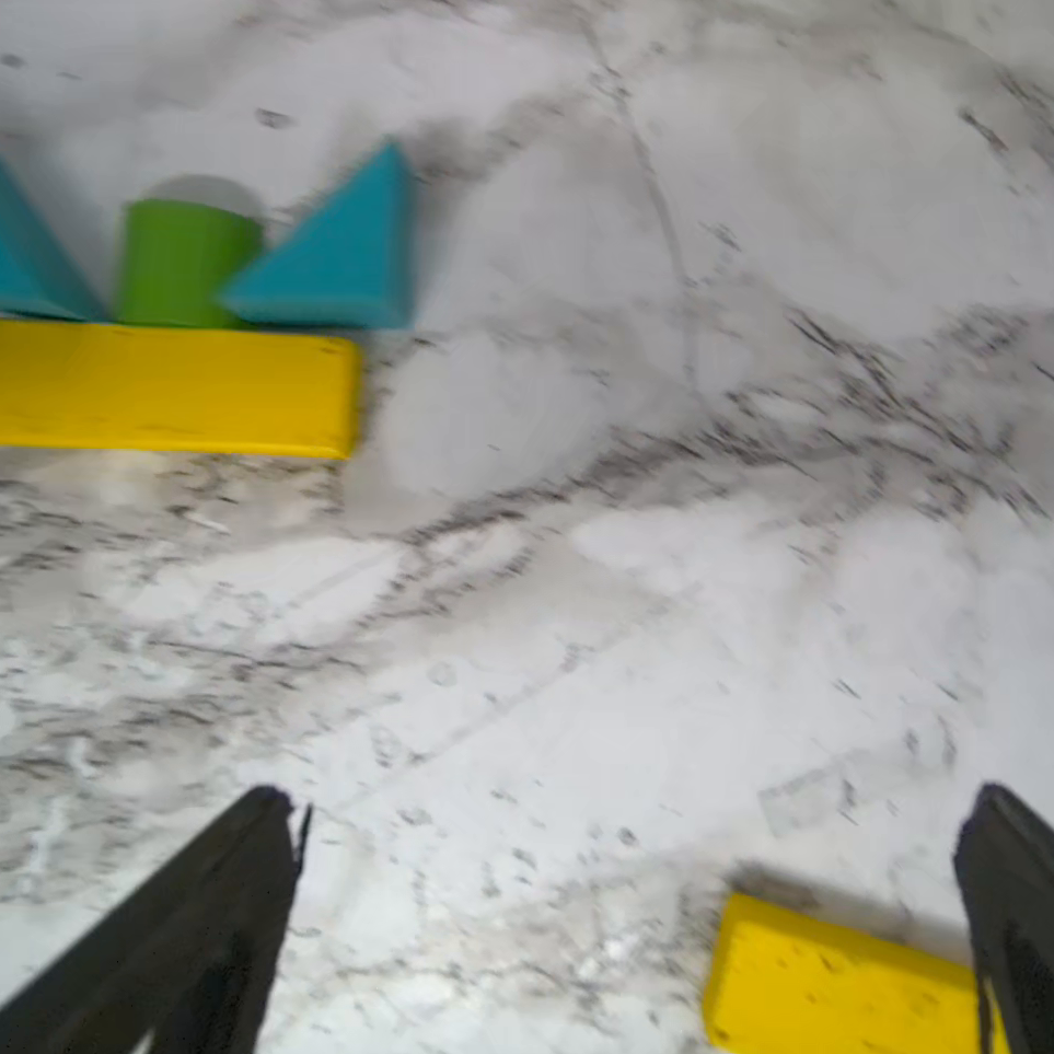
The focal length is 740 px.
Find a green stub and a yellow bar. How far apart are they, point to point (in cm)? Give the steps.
Green stub: pixel (189, 245), depth ≈ 19.2 cm
Yellow bar: pixel (72, 387), depth ≈ 18.6 cm
Offset in the image plane ≈ 4.4 cm
Depth offset = 19.2 - 18.6 = 0.6 cm
Total distance = √(offset in the image plane² + depth offset²) = √(4.4² + 0.6²) = 4.4 cm
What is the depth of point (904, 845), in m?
0.210
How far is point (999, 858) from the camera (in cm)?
9.0
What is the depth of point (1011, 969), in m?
0.087
